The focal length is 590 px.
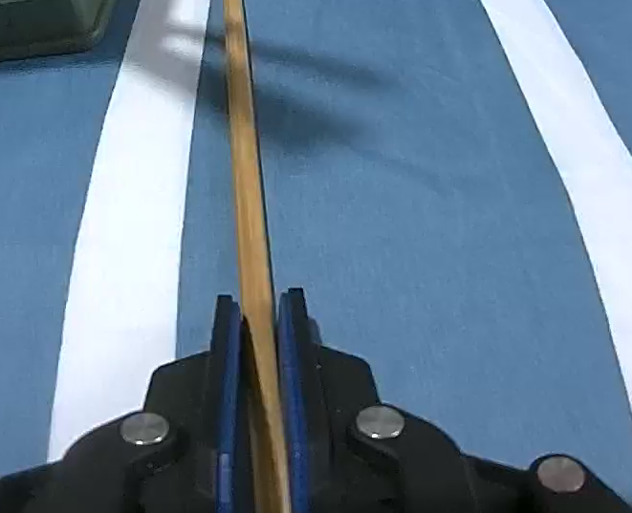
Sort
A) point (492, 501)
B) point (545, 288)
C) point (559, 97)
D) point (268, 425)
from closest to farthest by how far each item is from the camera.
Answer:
point (492, 501)
point (268, 425)
point (545, 288)
point (559, 97)

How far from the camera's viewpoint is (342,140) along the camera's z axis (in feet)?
0.535

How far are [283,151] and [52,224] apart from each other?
0.220 feet

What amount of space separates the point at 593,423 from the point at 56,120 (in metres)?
0.172

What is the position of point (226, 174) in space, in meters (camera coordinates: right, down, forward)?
(-0.024, -0.022, 0.156)

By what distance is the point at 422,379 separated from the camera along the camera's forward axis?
0.415 feet

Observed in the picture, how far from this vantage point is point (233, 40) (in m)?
0.182

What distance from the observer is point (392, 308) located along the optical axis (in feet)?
0.446

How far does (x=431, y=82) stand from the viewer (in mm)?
176

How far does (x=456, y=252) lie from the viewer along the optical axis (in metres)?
0.143

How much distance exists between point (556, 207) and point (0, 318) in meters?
0.148

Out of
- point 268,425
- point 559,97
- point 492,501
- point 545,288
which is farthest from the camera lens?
point 559,97

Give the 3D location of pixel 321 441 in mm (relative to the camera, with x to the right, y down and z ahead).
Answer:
(1, 27, 81)

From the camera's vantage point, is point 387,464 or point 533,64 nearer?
point 387,464

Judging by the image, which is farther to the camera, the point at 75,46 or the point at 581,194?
the point at 75,46

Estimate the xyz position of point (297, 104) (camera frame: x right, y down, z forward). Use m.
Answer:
(-0.005, -0.045, 0.170)

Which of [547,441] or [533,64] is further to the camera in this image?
[533,64]

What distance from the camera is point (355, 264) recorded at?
0.142m

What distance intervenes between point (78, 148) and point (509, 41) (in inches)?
5.80

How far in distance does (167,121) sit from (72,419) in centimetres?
9.1

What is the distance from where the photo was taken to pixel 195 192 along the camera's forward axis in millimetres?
153

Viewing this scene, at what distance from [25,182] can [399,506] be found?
0.455 ft

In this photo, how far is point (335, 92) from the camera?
17.3 cm
